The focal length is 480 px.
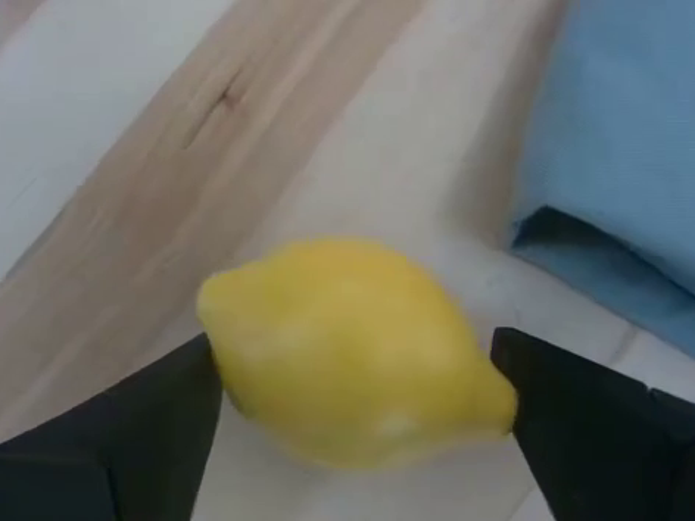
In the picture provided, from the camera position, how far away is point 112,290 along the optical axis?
110 millimetres

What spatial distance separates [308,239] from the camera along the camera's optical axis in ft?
0.385

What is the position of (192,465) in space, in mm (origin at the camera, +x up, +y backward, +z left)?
(-37, -83, 28)

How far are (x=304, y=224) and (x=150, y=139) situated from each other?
0.043 metres

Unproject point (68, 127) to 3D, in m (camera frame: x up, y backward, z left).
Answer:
(0.032, -0.111, 0.068)

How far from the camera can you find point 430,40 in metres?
0.125

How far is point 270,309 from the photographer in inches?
3.51

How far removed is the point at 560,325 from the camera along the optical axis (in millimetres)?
125

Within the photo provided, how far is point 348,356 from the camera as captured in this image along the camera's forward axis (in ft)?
0.280

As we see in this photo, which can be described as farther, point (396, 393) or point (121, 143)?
point (121, 143)

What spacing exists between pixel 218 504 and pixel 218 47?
111 millimetres

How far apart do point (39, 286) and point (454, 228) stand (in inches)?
4.01

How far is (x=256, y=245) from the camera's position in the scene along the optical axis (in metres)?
0.116

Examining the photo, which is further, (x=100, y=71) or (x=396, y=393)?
(x=100, y=71)

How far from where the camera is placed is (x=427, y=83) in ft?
0.407

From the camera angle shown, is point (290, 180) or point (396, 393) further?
point (290, 180)

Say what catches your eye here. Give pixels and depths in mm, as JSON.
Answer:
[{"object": "yellow lemon", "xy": [354, 355], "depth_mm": 85}, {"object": "worktop", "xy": [18, 203], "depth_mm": 108}, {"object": "grey cloth", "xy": [664, 159], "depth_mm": 101}]

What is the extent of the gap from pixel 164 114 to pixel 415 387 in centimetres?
8.7
